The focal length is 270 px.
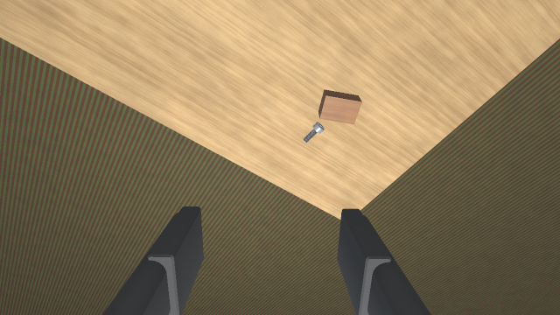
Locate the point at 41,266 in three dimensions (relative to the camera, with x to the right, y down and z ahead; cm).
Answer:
(-182.0, 83.1, 209.2)

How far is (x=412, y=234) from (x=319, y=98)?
1717 mm

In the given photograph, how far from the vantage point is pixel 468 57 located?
334mm

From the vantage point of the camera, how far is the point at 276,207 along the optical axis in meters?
1.679

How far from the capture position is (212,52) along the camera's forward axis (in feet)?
1.117

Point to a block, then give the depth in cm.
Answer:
(339, 107), 35.0 cm

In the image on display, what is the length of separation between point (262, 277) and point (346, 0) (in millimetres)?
2093

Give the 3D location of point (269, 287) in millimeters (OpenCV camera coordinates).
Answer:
(-79, 1018, 2147)

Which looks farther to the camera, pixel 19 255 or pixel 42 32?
pixel 19 255

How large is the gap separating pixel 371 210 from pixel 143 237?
152.1 centimetres

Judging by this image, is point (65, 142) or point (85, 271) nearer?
point (65, 142)

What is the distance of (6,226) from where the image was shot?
6.077 ft

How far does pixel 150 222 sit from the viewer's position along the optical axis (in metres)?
1.788

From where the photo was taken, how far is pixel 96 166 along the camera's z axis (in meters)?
1.550

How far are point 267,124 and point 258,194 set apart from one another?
1.267m

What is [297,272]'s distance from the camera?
203.0 cm

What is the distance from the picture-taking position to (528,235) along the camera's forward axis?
68.56 inches

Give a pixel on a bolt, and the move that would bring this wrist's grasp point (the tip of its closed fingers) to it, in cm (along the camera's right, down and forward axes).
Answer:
(314, 131), offset (5.2, -6.6, 27.8)

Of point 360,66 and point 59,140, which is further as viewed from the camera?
point 59,140
